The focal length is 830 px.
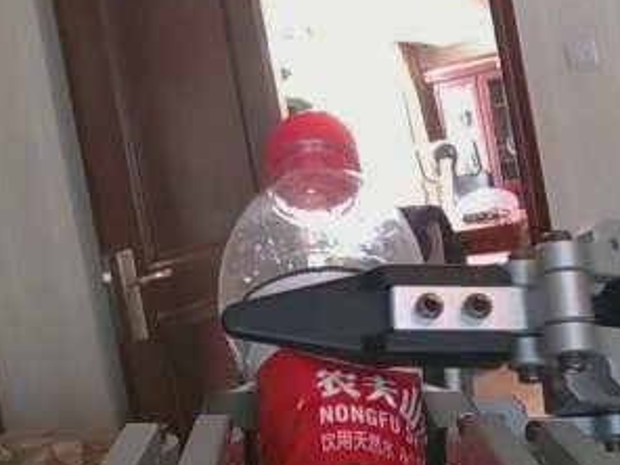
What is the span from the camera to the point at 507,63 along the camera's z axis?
7.844ft

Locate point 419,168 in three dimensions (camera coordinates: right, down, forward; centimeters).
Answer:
(35.7, -20.8, 268.7)

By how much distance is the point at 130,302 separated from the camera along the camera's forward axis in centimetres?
212.8

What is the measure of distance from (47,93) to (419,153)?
3.805 ft

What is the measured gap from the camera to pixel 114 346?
2.176 metres

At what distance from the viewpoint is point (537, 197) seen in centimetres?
241.7

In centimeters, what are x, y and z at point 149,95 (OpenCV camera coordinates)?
(-44.7, -38.3, 229.0)

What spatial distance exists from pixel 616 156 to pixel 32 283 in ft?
5.453

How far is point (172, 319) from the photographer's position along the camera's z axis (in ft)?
7.375

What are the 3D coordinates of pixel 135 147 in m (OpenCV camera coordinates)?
(-0.472, -0.230, 2.220)

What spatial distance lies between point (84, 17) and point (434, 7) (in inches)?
42.16

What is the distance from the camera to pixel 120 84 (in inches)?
86.78

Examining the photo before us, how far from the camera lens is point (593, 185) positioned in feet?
7.707

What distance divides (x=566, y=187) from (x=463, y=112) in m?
0.395

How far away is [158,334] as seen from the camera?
2.196m

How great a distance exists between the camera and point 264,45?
273.0 cm

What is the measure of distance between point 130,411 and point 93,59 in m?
0.919
